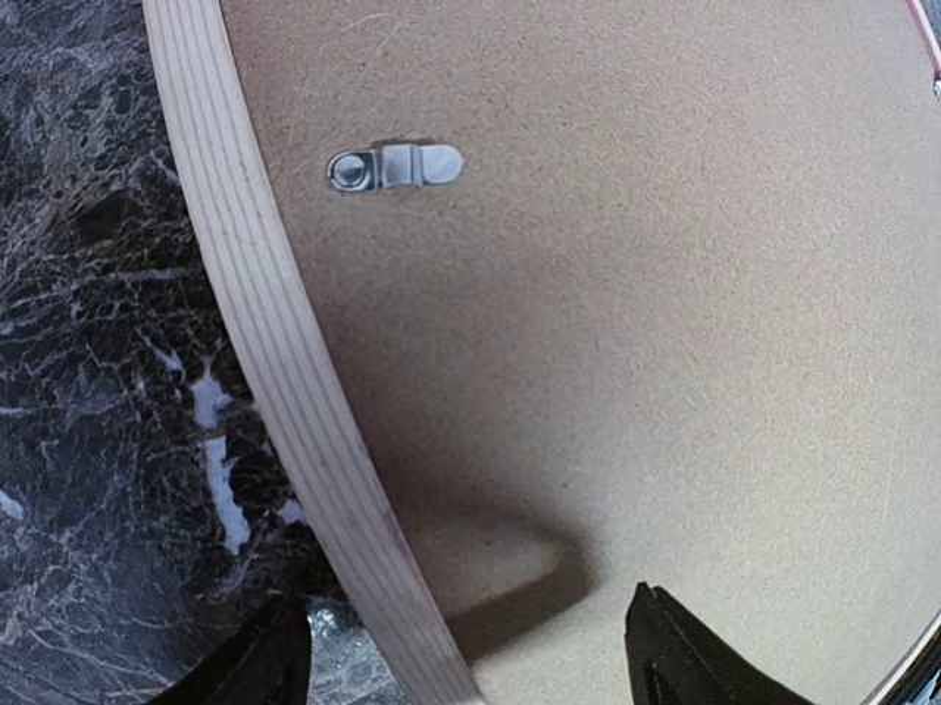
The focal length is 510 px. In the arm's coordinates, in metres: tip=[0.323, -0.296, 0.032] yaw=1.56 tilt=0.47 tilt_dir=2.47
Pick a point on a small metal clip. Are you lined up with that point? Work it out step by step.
Small metal clip: at (390, 165)
Spot straight below the gripper: (464, 612)
Offset right in the picture ≈ -0.013 m
Offset up in the picture ≈ 0.088 m
Picture right, in the arm's axes = (cos(yaw), sin(yaw)) = (cos(1.56), sin(1.56)) = (0.011, 1.000)
Picture up, in the arm's axes = (-sin(yaw), cos(yaw)) = (-1.000, 0.011)
Move = offset right × picture right + offset up × picture up = -0.013 × (0.011, 1.000) + 0.088 × (-1.000, 0.011) = (-0.088, -0.012) m
New position = tip + move = (0.323, -0.296) + (-0.088, -0.012) = (0.235, -0.308) m
Length of the move = √((-0.088)² + (-0.012)²) = 0.089 m
Lined up (within 0.02 m)? 0.089 ≥ 0.02, so no
